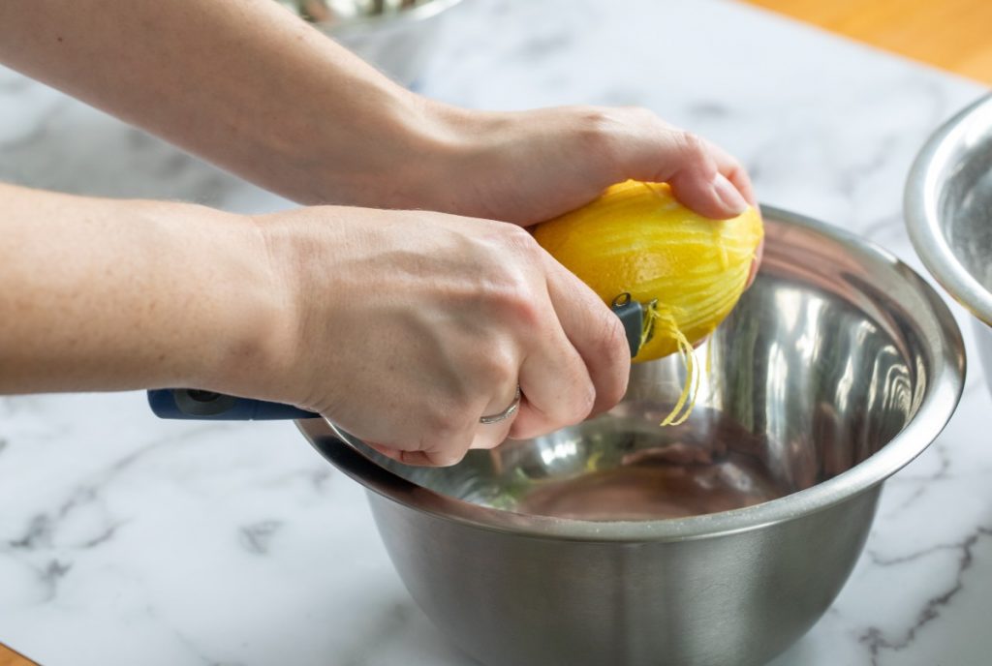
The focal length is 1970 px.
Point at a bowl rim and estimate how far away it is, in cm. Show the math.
Location: (713, 523)
Opposite edges: (366, 488), (961, 388)
Span in pixels = sqrt((961 - 366)**2 + (488 - 388)**2) = 603 px
Real span ~ 18.1 cm
Distance = focal length * real span / span in pixels = 1970 * 18.1 / 603 = 59.1 cm
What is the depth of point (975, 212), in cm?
71.7
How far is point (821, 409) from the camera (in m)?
0.726
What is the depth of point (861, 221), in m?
0.883
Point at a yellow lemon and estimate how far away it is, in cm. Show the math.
Location: (657, 257)
Opposite edges: (543, 222), (742, 289)
Span in pixels = sqrt((742 - 543)**2 + (289 - 222)**2) = 210 px
Real span ~ 7.1 cm
Distance = focal length * real span / span in pixels = 1970 * 7.1 / 210 = 66.6 cm
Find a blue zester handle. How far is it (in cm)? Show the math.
Location: (287, 412)
Opposite edges: (160, 416), (639, 321)
Span in pixels = sqrt((639 - 160)**2 + (416 - 321)**2) = 488 px
Real span ~ 15.0 cm
Distance = focal length * real span / span in pixels = 1970 * 15.0 / 488 = 60.6 cm
